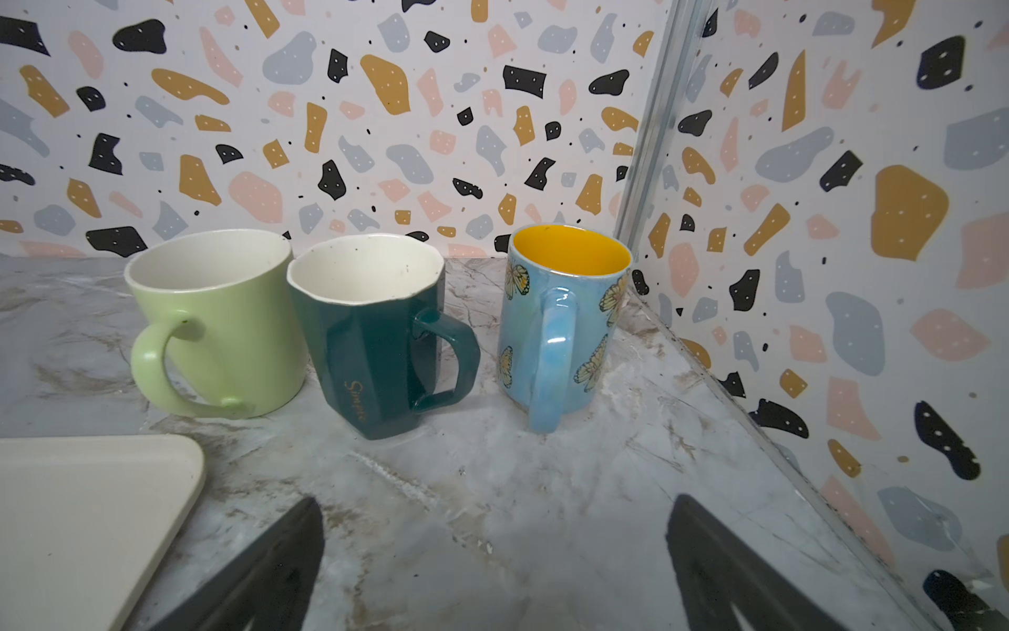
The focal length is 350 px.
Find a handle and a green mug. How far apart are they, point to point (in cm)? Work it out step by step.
Handle: at (552, 379), depth ≈ 19.4 cm
Green mug: at (187, 294), depth ≈ 18.3 cm
Gap across the image ≈ 19.5 cm
Depth gap = 19.4 − 18.3 = 1.1 cm
Total distance = √(gap across the image² + depth gap²) = √(19.5² + 1.1²) = 19.5 cm
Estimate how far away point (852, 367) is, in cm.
27.1
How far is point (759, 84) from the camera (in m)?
0.336
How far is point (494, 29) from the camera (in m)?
0.389
